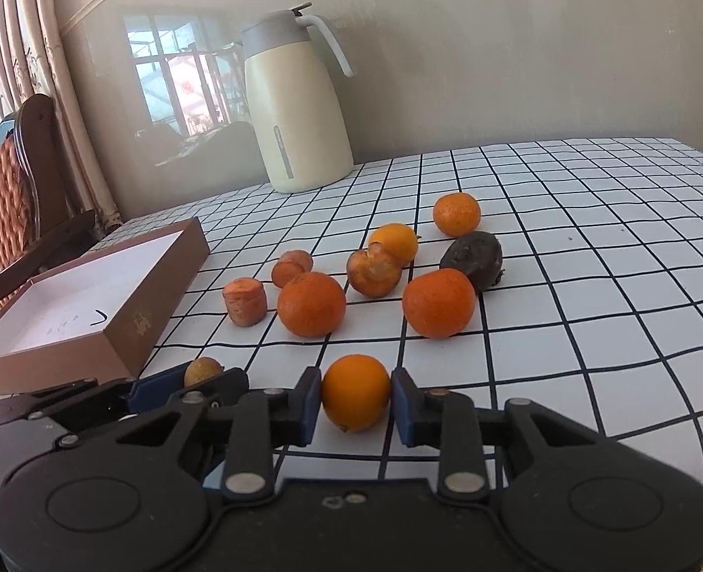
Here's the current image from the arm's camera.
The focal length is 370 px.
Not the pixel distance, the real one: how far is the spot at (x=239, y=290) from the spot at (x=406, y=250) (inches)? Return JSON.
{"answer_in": 4.7}
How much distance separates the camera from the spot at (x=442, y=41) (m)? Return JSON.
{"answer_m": 0.483}
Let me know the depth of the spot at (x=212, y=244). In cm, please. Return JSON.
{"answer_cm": 43.7}
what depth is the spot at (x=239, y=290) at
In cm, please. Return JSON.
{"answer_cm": 25.0}
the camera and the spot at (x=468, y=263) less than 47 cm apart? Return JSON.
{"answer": true}
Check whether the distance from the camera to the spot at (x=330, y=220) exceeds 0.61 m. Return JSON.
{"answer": false}
